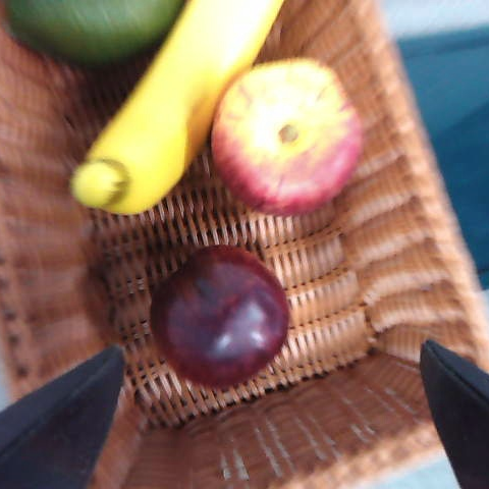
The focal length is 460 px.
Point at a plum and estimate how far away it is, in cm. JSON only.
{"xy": [220, 317], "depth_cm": 18.4}
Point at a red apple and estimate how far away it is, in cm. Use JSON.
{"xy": [286, 136], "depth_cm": 19.6}
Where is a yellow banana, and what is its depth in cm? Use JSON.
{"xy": [175, 102], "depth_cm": 20.6}
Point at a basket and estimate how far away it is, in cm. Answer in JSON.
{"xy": [33, 204], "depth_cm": 20.0}
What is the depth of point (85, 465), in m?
0.103
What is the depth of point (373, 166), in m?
0.234
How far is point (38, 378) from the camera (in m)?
0.175
